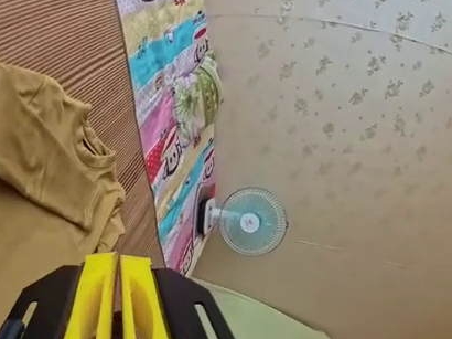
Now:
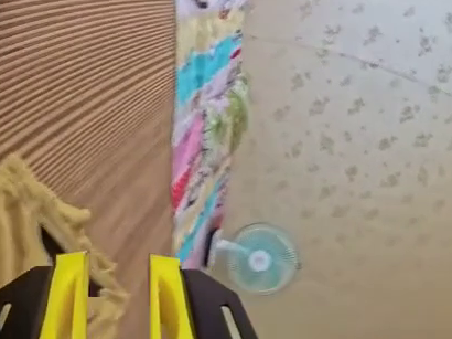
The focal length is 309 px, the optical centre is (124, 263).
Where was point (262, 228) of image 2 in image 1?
[251, 191]
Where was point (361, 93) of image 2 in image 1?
[325, 52]
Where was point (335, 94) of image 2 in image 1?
[300, 57]
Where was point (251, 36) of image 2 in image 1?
[215, 15]
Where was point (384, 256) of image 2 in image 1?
[375, 209]
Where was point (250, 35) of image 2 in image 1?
[213, 14]
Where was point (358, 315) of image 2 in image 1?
[360, 271]
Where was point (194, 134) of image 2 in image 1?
[164, 110]
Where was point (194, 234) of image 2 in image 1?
[181, 202]
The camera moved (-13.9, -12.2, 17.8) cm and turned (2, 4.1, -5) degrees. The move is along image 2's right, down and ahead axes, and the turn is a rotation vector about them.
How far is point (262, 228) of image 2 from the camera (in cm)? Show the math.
Match in image 1: (251, 191)
Lens distortion: too large to triangulate
Depth ≈ 183.0 cm
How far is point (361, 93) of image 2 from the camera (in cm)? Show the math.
Match in image 1: (325, 52)
Lens distortion: too large to triangulate
Depth ≈ 118.8 cm
